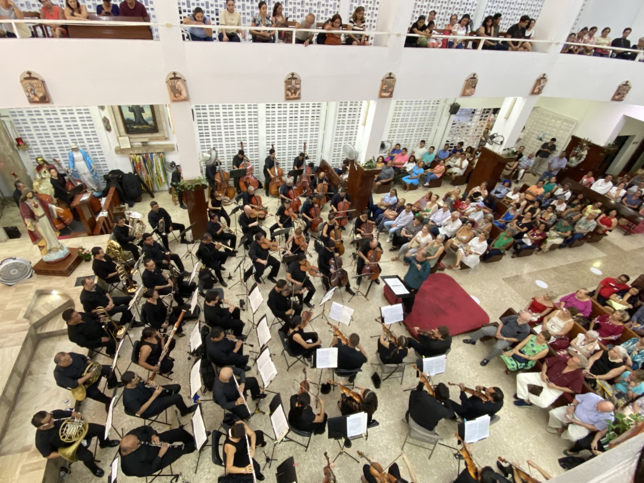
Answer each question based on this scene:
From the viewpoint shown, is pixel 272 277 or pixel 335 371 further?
pixel 272 277

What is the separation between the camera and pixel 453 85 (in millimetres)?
10171

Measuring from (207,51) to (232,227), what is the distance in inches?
181

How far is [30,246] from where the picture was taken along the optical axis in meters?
8.09

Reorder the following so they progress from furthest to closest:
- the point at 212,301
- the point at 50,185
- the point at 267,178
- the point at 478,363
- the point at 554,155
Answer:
1. the point at 554,155
2. the point at 267,178
3. the point at 50,185
4. the point at 478,363
5. the point at 212,301

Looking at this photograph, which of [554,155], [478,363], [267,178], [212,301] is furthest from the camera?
[554,155]

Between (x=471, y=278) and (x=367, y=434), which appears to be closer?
(x=367, y=434)

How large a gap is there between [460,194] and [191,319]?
8.83 m

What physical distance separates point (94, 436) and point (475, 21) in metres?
14.6

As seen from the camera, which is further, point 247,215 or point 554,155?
point 554,155

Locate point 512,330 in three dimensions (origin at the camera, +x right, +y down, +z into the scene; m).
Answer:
(3.50, 1.64, 6.95)

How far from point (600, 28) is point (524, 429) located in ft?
47.8

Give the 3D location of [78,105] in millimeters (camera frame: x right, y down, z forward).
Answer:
(-4869, -2715, 6764)

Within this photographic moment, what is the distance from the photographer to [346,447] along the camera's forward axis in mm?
5614

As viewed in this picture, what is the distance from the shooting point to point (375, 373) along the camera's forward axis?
21.3 ft

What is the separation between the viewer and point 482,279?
9.34 m

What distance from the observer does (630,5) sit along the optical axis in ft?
42.2

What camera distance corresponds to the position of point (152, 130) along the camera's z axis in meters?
10.5

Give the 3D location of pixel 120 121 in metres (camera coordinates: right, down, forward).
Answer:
(-5.86, -3.49, 9.91)

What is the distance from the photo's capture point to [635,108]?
41.9 feet

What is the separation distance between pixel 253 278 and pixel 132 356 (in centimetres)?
309

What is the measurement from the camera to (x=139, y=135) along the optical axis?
10403mm

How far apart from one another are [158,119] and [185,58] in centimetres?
365
